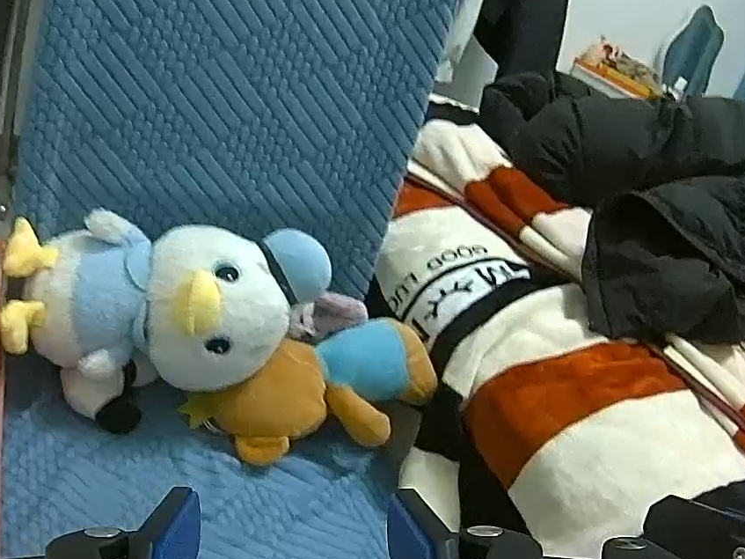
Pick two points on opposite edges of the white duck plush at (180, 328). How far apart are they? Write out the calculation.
Actual size ~ 23.1 cm
Edges: (2, 309), (282, 339)
Size in the image = sqrt((282 - 2)**2 + (339 - 309)**2) = 282 px
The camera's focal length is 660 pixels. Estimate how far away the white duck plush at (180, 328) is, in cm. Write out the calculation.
Distance from the camera = focal length * actual size / size in the image = 660 * 23.1 / 282 = 54.1 cm
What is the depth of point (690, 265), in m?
0.599
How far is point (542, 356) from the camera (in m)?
0.574
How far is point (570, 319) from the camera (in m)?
0.604
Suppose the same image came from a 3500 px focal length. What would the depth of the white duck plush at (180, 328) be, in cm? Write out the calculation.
Distance from the camera = focal length * actual size / size in the image = 3500 * 23.1 / 282 = 286.7 cm
